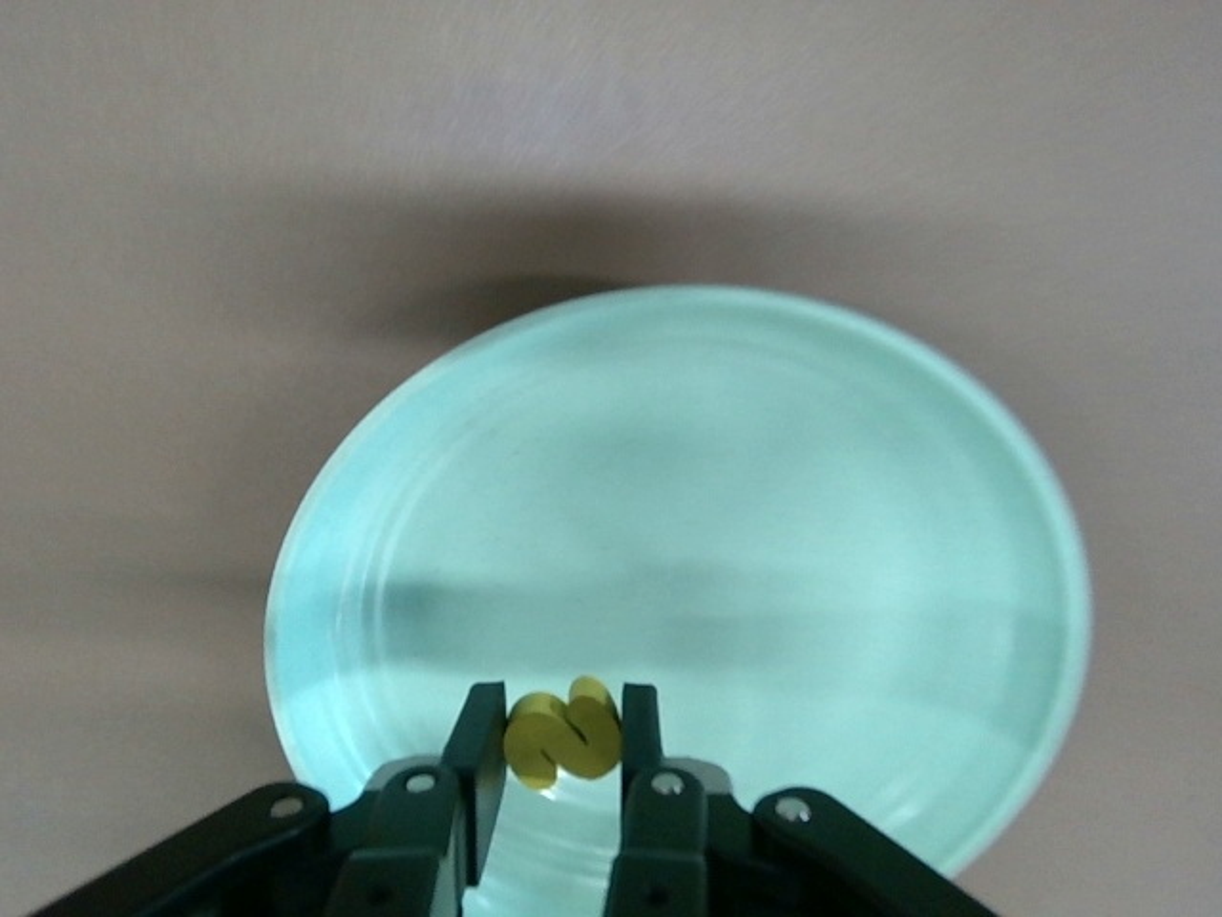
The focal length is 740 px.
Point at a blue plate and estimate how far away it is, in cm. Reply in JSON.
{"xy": [739, 501], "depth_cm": 19.1}
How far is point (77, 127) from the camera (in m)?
0.16
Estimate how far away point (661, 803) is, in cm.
11.3
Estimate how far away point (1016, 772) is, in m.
0.20
